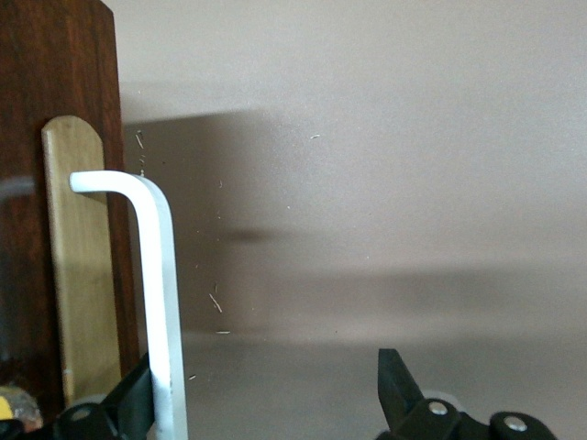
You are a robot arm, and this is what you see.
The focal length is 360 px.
1. right shift needed to reach the handle at (145, 196)?
(A) Yes
(B) No
(B)
2. What vertical jog, in the tool frame, puts the fingertips in line with the handle at (145, 196)?
(A) 3.0 inches down
(B) 3.0 inches up
(B)
